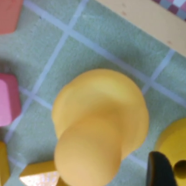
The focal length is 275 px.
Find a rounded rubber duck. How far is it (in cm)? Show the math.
Position in the image: (98, 124)
Edge pixels: (97, 69), (104, 185)
Apparent size = sqrt((104 - 97)^2 + (185 - 69)^2) = 116 px
Actual size ≈ 5.3 cm
Distance from the camera = focal length * actual size / apparent size = 275 * 5.3 / 116 = 12.6 cm
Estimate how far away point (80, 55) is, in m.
0.142
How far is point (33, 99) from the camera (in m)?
0.151
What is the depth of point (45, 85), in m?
0.148
